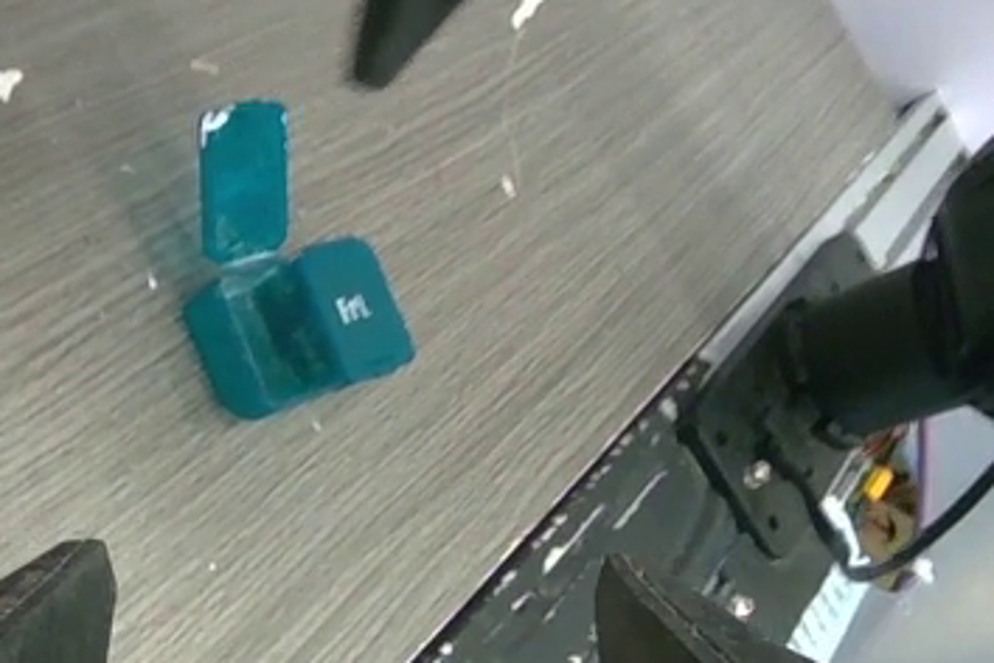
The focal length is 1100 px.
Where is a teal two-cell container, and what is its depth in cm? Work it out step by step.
Location: (304, 327)
Endpoints: (207, 112), (325, 395)
Size in the image = √((325 − 207)² + (395 − 112)²) = 307 px
Actual size ≈ 7.8 cm
Distance from the camera = focal length × actual size ÷ size in the image = 1100 × 7.8 ÷ 307 = 27.9 cm
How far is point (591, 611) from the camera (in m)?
0.363
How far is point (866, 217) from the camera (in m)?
0.577
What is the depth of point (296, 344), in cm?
29.4
